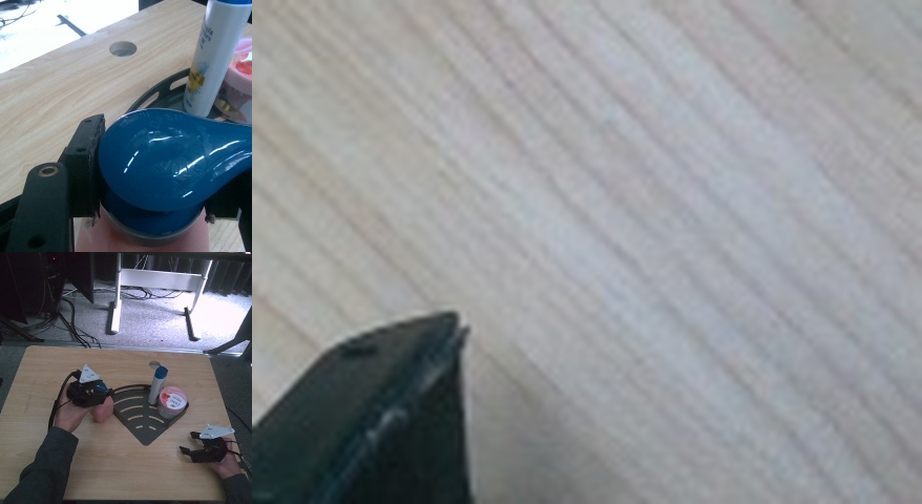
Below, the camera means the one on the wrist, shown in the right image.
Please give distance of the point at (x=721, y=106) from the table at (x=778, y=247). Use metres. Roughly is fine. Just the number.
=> 0.02
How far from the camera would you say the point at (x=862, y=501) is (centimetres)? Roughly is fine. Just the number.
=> 10
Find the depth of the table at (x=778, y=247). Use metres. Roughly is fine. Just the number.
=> 0.12
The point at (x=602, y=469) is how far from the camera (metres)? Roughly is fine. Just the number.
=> 0.11
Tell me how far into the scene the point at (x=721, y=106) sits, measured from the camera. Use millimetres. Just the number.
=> 132
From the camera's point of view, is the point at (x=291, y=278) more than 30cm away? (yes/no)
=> No.
